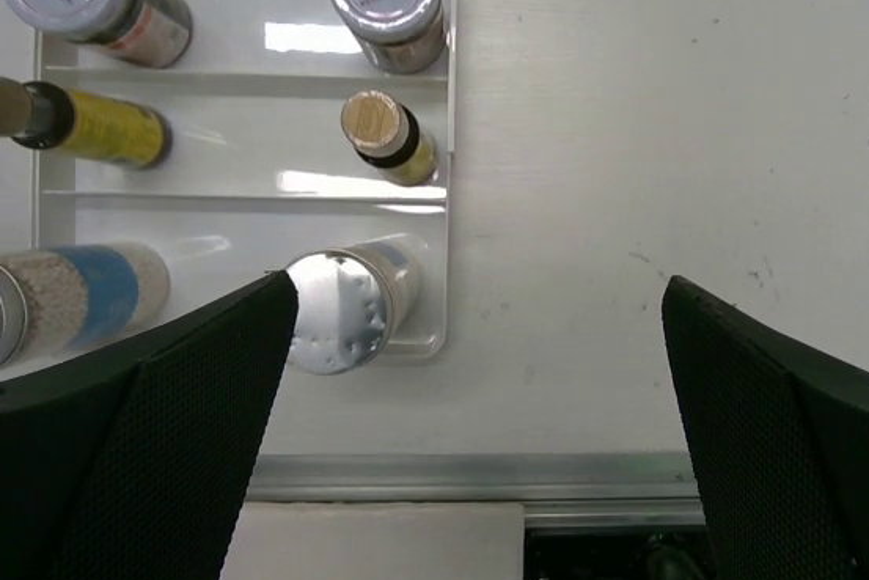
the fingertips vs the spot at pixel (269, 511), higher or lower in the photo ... Higher.
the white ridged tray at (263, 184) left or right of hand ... Left.
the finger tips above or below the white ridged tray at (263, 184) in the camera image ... Below.
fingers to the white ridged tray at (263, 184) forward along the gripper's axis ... 20.8 centimetres.
